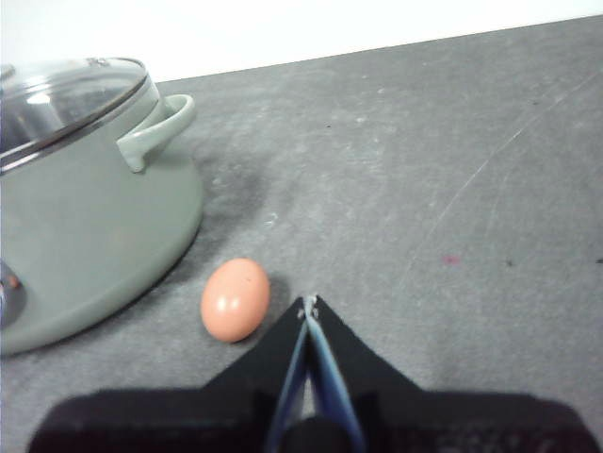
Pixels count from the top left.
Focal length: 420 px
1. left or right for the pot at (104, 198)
I'd say left.
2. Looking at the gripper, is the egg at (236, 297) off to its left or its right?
I'd say left.
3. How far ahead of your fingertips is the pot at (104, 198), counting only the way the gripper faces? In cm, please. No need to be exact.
Estimated 14 centimeters.
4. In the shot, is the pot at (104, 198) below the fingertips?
No.
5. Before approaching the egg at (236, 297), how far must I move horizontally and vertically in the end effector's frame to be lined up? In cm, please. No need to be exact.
The gripper should go 4 centimeters to the left and 6 centimeters down.
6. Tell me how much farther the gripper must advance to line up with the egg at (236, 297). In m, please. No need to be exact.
Still 0.11 meters.
